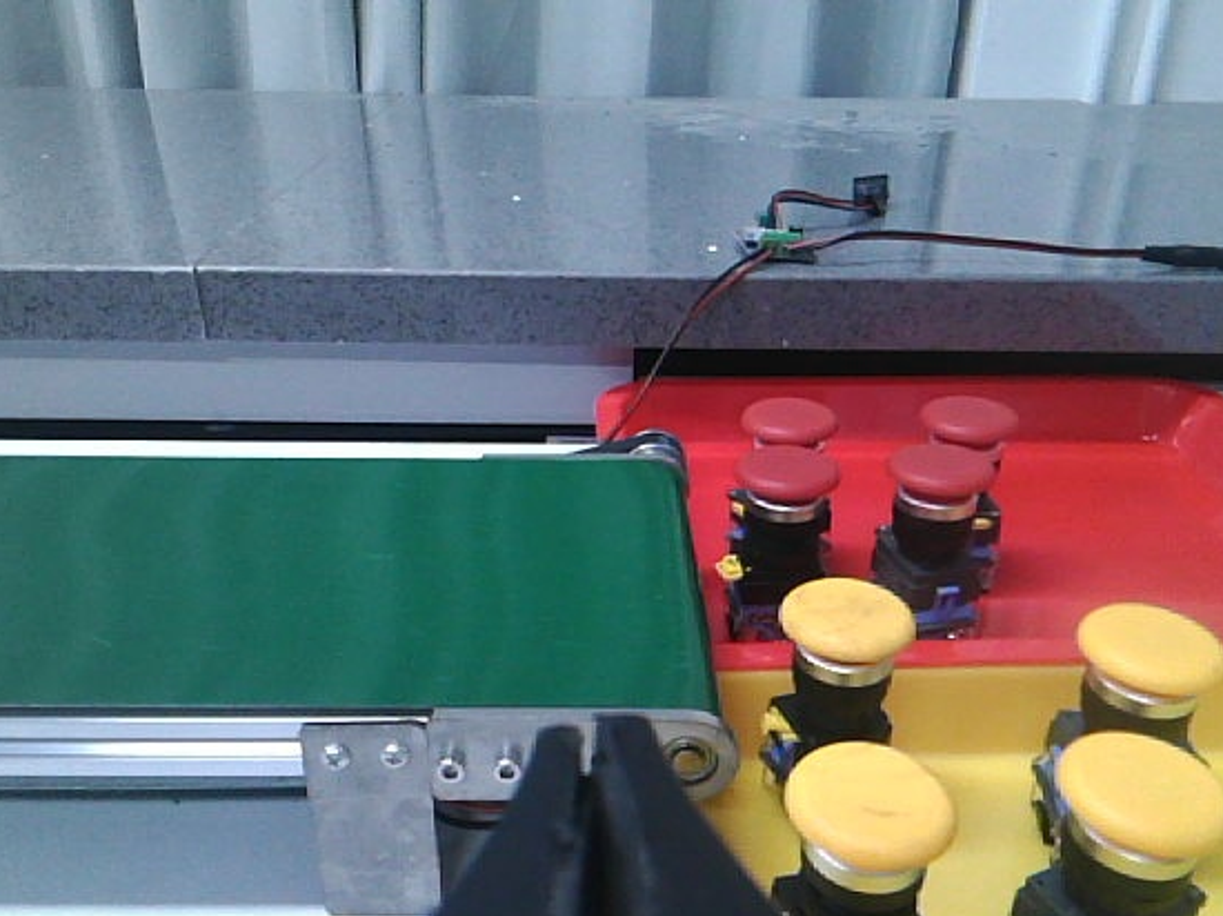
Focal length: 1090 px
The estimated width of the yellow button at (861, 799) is 3.7 centimetres.
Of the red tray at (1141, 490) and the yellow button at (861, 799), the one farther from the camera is the red tray.
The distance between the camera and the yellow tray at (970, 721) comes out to 37.5 centimetres.
